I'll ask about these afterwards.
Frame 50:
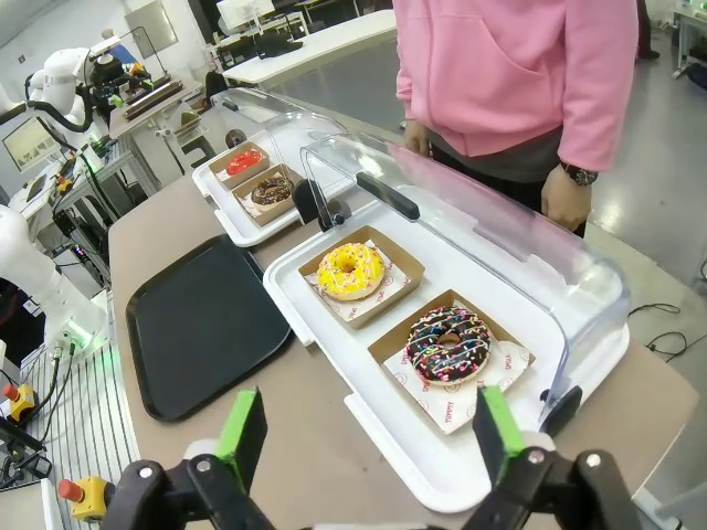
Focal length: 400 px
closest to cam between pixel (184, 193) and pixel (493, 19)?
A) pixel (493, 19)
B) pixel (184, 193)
A
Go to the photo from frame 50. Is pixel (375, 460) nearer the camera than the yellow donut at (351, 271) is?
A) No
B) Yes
B
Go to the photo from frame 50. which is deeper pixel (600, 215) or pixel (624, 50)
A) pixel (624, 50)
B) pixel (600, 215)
B
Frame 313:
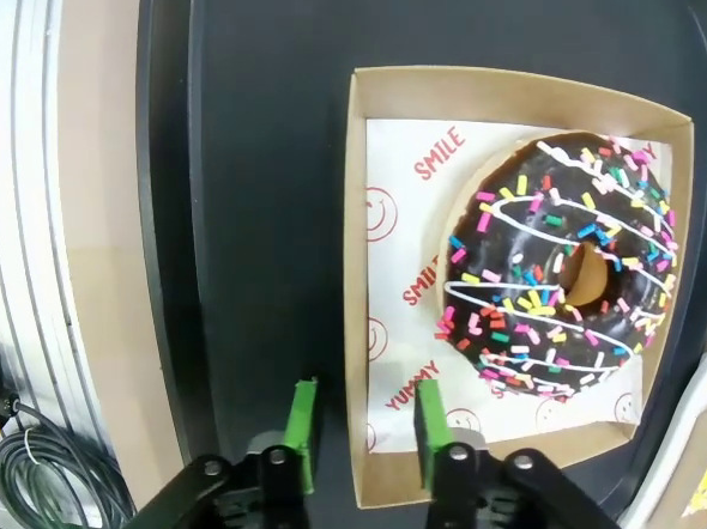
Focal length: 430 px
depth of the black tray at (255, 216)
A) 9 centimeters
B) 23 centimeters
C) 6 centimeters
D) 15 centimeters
D
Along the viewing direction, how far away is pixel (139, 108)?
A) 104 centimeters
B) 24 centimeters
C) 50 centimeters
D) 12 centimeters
D
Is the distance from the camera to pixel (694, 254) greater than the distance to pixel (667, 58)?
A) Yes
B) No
A
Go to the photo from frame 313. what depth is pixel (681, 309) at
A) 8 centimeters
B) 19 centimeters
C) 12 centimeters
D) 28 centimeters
B
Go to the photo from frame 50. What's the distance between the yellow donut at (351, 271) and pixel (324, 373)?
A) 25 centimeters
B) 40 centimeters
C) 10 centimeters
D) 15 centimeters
D
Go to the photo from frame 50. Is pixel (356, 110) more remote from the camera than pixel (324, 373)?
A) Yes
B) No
A
